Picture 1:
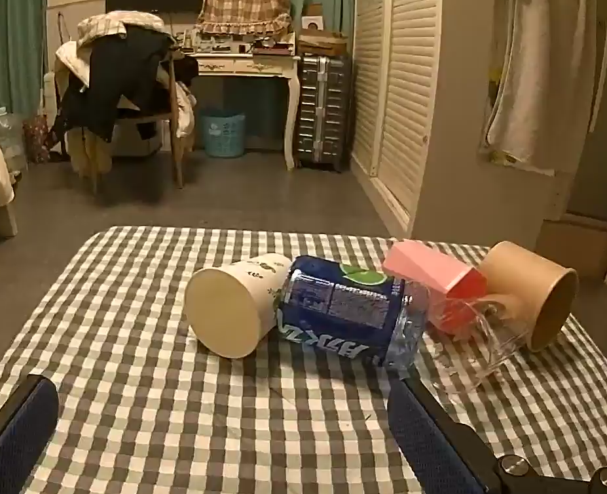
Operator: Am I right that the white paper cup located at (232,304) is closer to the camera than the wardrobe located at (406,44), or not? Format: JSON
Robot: {"value": true}
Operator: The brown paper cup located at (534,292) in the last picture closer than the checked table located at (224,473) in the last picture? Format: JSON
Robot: {"value": false}
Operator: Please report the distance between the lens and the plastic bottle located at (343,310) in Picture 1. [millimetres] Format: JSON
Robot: {"value_mm": 285}
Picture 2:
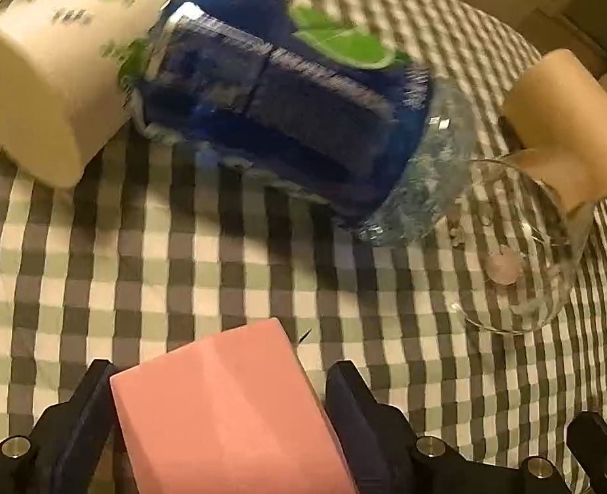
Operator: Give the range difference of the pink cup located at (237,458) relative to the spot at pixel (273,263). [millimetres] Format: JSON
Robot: {"value_mm": -64}
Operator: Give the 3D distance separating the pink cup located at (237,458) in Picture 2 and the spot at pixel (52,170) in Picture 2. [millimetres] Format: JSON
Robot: {"value_mm": 110}
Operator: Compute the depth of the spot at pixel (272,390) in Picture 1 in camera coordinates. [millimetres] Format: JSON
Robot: {"value_mm": 274}
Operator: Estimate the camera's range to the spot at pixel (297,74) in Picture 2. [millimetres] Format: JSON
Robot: {"value_mm": 110}
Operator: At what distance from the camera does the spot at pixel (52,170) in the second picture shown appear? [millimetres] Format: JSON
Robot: {"value_mm": 117}
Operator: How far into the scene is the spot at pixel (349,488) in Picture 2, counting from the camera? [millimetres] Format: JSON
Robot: {"value_mm": 86}
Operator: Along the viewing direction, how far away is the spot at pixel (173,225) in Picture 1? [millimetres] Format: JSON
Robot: {"value_mm": 1662}
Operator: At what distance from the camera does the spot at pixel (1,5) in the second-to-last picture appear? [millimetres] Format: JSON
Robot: {"value_mm": 2166}
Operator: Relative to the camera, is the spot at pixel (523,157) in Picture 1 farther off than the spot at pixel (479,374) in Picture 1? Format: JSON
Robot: {"value": true}
